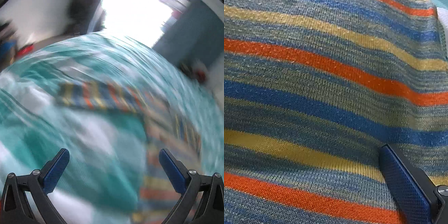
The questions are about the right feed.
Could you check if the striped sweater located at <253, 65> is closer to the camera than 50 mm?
no
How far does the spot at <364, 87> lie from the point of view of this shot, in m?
0.123 m
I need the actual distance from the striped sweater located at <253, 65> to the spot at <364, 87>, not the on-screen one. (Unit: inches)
2.6 in
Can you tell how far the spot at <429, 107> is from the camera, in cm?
13.4 cm
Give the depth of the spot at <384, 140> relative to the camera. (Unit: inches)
4.8 in
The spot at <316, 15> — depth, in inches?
5.2 in
